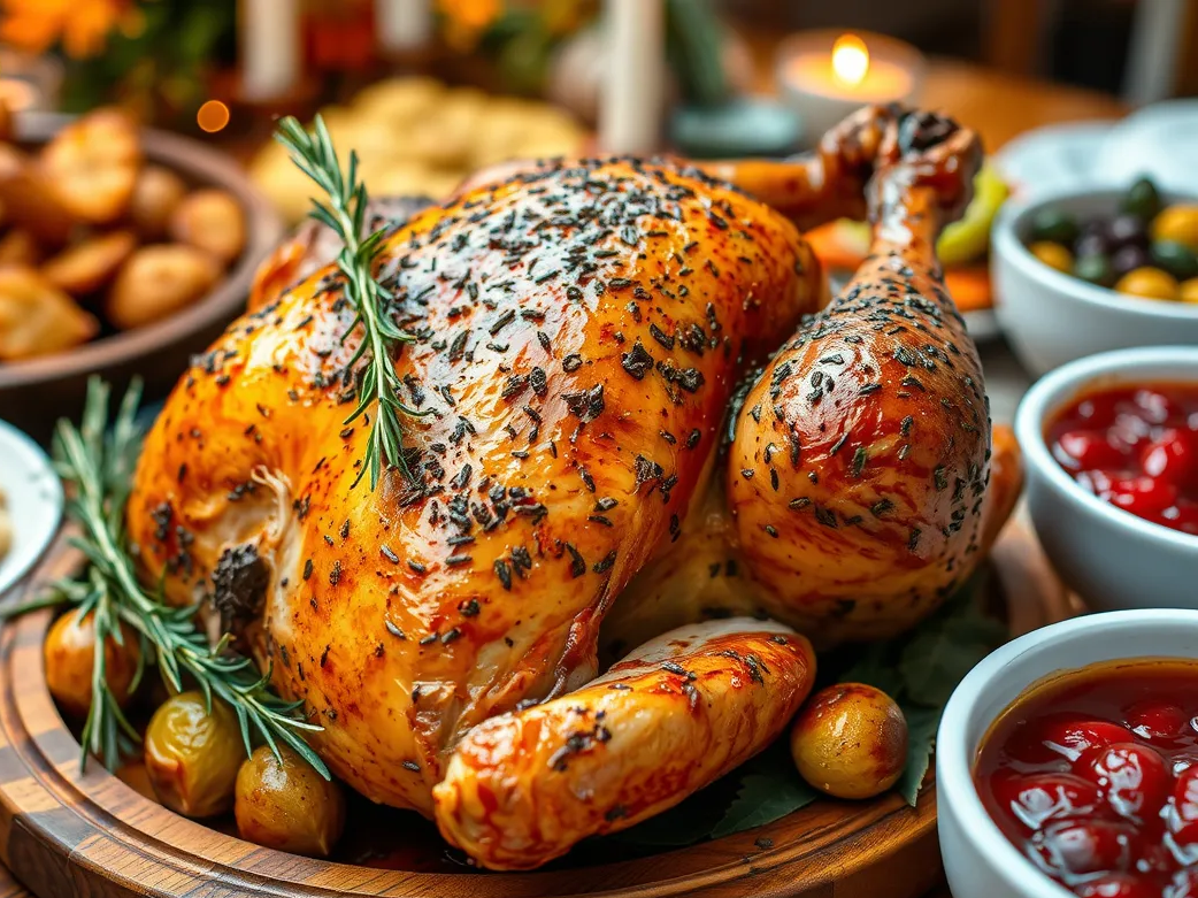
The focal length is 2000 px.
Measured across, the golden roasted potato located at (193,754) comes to 39 millimeters.
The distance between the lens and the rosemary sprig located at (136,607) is 666 millimeters.
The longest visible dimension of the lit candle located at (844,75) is 84 millimeters.
